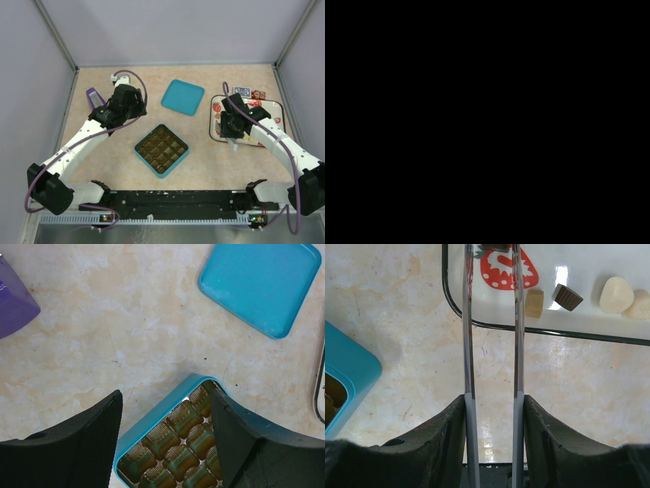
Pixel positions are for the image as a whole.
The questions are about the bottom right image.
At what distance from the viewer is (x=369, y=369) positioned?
0.258 meters

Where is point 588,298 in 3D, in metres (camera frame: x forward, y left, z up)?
(0.221, -0.105, 0.070)

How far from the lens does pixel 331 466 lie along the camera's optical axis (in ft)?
0.108

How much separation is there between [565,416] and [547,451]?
0.238 metres

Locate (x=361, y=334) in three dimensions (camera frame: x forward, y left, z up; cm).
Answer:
(26.5, 14.7, 3.7)

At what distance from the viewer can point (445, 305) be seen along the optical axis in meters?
0.242

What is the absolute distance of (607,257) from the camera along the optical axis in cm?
20.5

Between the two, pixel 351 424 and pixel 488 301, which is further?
pixel 351 424

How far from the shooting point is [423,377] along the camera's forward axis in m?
0.282

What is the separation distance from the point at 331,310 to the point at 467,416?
8.98 inches

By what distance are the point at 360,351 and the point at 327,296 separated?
0.067 metres

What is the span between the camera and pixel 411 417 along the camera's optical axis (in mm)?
310

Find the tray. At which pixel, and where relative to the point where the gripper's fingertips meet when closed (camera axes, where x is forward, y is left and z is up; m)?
(590, 334), offset (0.075, -0.103, 0.054)

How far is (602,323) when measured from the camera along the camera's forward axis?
229 mm

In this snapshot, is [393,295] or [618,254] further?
[393,295]

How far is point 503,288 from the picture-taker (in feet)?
0.739

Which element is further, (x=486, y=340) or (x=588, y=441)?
(x=486, y=340)

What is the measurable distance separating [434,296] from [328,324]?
0.127 metres
